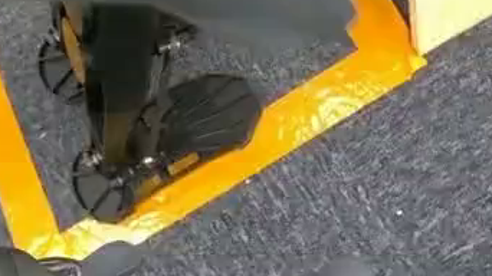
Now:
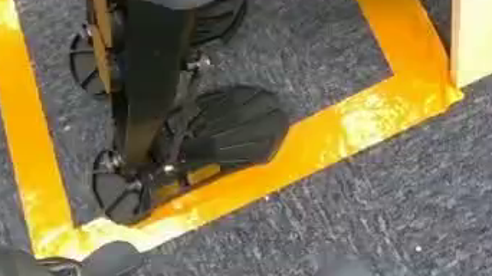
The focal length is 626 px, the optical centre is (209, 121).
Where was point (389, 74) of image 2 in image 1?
[353, 49]
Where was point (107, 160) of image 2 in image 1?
[86, 159]
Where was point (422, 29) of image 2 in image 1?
[380, 3]
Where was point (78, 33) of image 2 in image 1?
[45, 40]
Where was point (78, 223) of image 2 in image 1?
[62, 228]
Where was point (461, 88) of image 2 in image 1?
[423, 55]
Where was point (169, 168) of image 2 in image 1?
[148, 161]
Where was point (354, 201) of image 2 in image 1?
[333, 175]
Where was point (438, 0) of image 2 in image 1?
out of view
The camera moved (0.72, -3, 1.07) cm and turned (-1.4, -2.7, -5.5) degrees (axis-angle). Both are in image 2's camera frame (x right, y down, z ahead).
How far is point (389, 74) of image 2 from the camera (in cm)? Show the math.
Same point in image 1: (353, 49)
Lens distortion: small
Corrected for the turn = (353, 49) rotated by (1.4, 2.7, 5.5) degrees = (392, 48)
Disparity in y = 48 − 74 = -26 px
Pixels from centre = 48 − 121 = -73 px
Depth = (focal length × move down − pixels from centre × move ahead) ÷ disparity = (626 × (-3) − (-73) × 1.07) ÷ (-26) = (-1878 − (-78.11)) ÷ (-26) = -1799.89 ÷ (-26) = 69.2 cm
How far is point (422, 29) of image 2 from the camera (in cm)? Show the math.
Same point in image 1: (380, 3)
Lens distortion: small
Corrected for the turn = (380, 3) rotated by (1.4, 2.7, 5.5) degrees = (425, 4)
Disparity in y = 4 − 29 = -25 px
Pixels from centre = 4 − 121 = -117 px
Depth = (focal length × move down − pixels from centre × move ahead) ÷ disparity = (626 × (-3) − (-117) × 1.07) ÷ (-25) = (-1878 − (-125.19)) ÷ (-25) = -1752.81 ÷ (-25) = 70.1 cm
